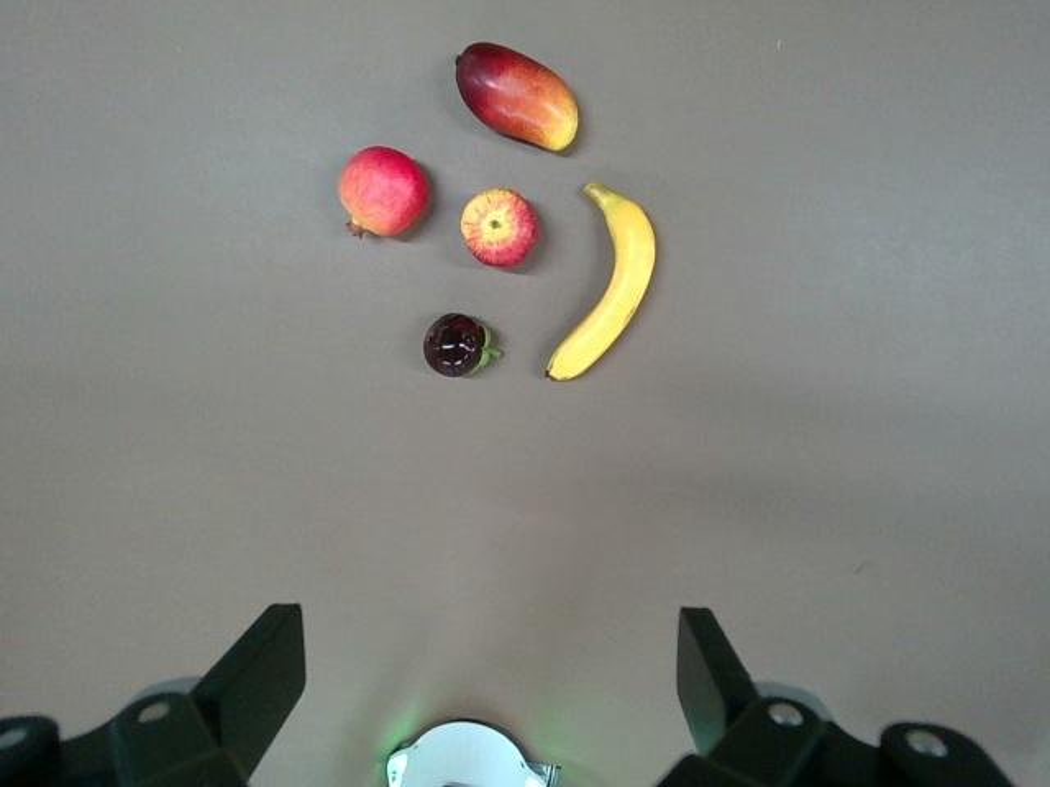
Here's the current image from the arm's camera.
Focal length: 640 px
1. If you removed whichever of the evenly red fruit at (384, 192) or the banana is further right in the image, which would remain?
the evenly red fruit
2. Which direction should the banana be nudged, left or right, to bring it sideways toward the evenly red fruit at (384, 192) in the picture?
left
